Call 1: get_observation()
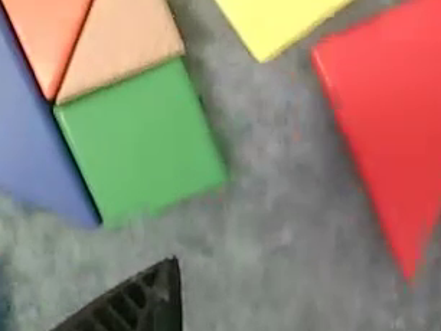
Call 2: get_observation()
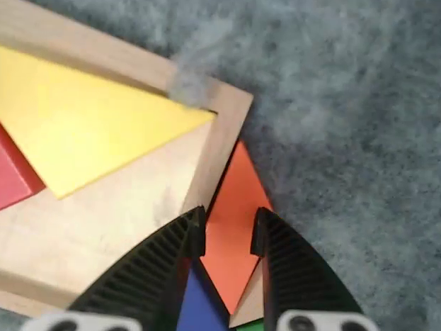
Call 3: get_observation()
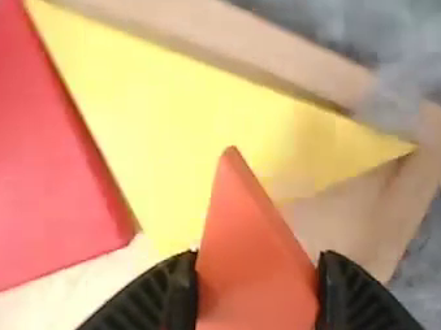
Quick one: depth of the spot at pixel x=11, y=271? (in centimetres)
I'd say 15.5 cm.

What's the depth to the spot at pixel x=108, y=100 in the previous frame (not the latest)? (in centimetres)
Estimated at 11.3 cm.

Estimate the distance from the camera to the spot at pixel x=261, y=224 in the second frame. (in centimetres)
Around 11.3 cm.

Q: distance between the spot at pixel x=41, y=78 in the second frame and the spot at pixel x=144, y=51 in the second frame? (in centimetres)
approx 3.7 cm

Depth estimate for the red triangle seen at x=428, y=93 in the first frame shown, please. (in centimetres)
Maybe 17.9 cm.

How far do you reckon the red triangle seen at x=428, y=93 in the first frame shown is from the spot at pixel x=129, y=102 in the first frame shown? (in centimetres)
Best guess: 8.1 cm.

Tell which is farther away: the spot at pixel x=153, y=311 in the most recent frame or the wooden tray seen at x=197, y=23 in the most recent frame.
The wooden tray seen at x=197, y=23 in the most recent frame is farther.

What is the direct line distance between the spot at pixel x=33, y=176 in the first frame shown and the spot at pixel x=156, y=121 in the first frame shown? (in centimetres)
Roughly 3.5 cm.

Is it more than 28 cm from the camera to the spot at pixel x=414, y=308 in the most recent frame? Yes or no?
No

